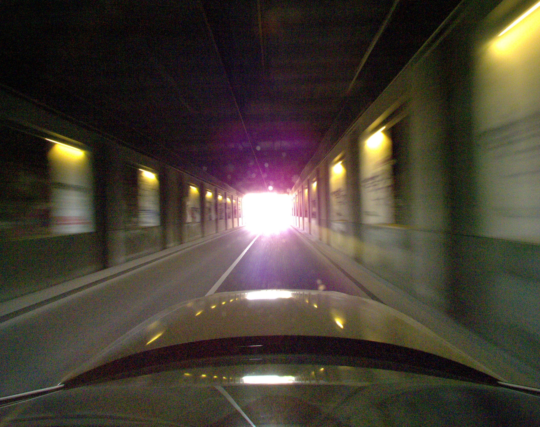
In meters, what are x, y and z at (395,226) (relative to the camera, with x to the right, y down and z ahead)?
(2.48, 0.29, 4.11)

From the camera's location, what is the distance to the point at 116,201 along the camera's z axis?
250 inches

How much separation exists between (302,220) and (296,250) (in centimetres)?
919

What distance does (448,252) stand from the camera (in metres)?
2.78

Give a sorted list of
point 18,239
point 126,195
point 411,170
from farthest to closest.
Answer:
point 126,195, point 18,239, point 411,170

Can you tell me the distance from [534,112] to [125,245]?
9.04m

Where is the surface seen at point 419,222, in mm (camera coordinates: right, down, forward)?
(2283, 155, 3162)

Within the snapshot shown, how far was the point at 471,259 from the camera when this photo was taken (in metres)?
2.34

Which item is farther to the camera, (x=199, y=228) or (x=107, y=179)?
(x=199, y=228)

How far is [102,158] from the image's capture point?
594cm

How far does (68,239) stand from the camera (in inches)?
190

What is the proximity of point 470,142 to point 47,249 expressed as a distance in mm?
7562

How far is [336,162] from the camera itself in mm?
8066

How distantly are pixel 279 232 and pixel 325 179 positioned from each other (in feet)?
26.1

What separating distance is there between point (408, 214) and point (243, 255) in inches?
219

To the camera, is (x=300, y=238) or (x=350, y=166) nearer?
(x=350, y=166)

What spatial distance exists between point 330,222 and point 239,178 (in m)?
12.6

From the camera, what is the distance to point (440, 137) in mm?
2846

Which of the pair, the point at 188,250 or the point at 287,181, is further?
the point at 287,181

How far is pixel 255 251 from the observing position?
27.4 feet

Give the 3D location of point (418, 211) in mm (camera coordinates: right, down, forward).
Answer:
(2283, -14, 3181)

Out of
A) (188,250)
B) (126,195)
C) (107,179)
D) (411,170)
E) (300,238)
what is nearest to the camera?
(411,170)

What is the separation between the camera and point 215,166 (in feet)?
45.0
